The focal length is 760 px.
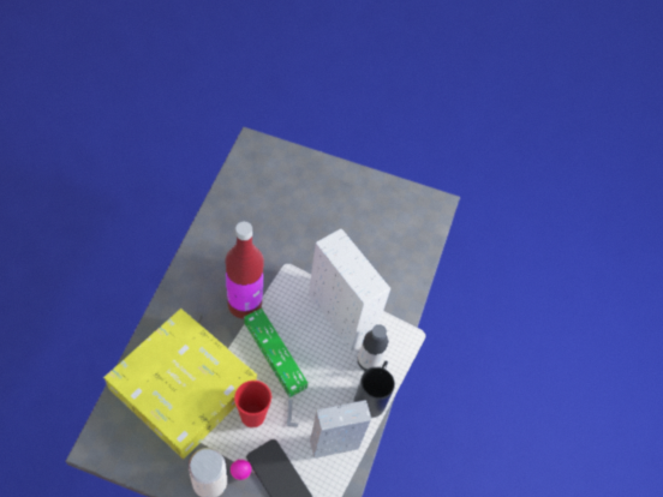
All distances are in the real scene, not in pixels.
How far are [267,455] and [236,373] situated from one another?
17.3 cm

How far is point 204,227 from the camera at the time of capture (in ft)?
5.795

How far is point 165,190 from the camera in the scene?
2862 millimetres

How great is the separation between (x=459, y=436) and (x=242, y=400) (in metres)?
1.169

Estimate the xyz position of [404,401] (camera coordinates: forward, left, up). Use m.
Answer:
(2.507, -0.238, -0.504)

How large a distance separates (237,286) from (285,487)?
0.408 meters

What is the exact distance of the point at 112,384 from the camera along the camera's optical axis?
1.476 meters

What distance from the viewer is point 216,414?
1469 millimetres

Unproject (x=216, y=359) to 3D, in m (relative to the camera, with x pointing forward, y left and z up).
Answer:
(1.526, 0.232, -0.225)

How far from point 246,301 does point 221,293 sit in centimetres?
11.6

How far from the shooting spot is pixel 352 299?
1.491m

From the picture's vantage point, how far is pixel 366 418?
1.370 m

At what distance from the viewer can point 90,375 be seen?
2.449 metres

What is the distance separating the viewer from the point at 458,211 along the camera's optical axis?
2932mm

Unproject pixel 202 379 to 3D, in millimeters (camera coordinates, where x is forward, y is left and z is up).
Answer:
(1500, 257, -262)

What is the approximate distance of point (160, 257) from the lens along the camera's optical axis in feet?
8.880
